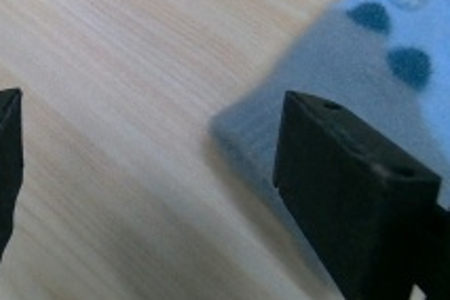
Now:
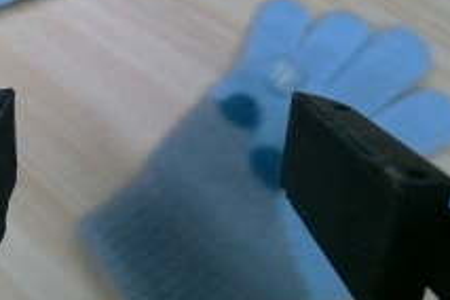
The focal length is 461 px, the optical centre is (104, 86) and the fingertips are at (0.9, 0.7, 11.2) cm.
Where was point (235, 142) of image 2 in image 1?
[369, 44]
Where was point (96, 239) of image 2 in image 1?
[221, 145]
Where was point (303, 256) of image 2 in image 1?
out of view
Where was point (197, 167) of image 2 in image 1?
[331, 70]
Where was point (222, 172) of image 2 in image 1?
[359, 72]
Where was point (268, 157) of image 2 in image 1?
[406, 58]
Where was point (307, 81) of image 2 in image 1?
out of view
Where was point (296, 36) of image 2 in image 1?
out of view
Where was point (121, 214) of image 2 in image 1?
[243, 120]
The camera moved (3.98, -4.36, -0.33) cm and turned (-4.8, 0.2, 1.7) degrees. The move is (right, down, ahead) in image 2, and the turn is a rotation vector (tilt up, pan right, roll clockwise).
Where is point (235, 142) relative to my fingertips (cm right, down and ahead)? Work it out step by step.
Same point in image 1: (369, 44)
Lens distortion: small
With the camera's turn undone = (369, 44) rotated by (4.8, -0.2, -1.7) degrees = (368, -3)
Parallax in y = -3 - 142 = -145 px
Pixels from centre = -3 - 86 = -89 px
Depth = (focal length * move down - pixels from centre * move ahead) / parallax = (461 * (-4.36) - (-89) * (-0.33)) / (-145) = (-2009.96 - 29.37) / (-145) = -2039.33 / (-145) = 14.1 cm
Right of the camera = (x - centre x) * depth / focal length = (235 - 104) * 14.1 / 461 = 4.0 cm
Down from the camera = (y - centre y) * depth / focal length = (142 - 86) * 14.1 / 461 = 1.7 cm
Offset = (right, down, depth) - fingertips = (4.0, 1.7, 14.1) - (0.9, 0.7, 11.2) = (3.1, 1.0, 2.9) cm
Between the fingers? no
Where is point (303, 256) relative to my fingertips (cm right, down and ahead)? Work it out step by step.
Same point in image 1: out of view, so can't triangulate
Depth by eye ≈ 12.9 cm
Right of the camera = (x - centre x) * depth / focal length = (303 - 104) * 12.9 / 461 = 5.6 cm
Down from the camera = (y - centre y) * depth / focal length = (256 - 86) * 12.9 / 461 = 4.8 cm
Offset = (right, down, depth) - fingertips = (5.6, 4.8, 12.9) - (0.9, 0.7, 11.2) = (4.7, 4.1, 1.7) cm
Between the fingers? no
